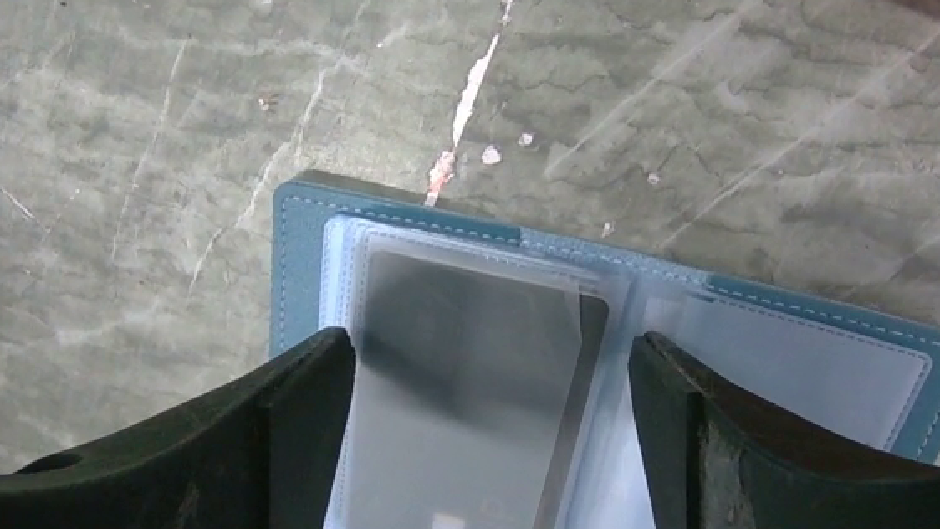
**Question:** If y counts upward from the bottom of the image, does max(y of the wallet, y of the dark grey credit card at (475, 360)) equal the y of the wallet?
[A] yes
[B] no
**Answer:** [B] no

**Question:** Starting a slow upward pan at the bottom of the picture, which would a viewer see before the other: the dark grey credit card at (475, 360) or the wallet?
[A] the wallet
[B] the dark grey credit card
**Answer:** [A] the wallet

